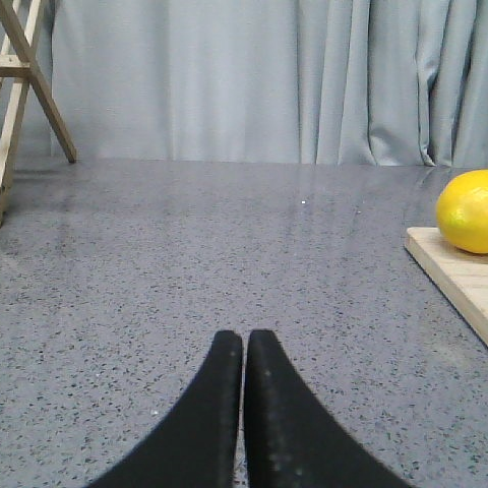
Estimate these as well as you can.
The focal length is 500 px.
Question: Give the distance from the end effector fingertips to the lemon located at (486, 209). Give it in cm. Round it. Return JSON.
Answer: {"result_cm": 30}

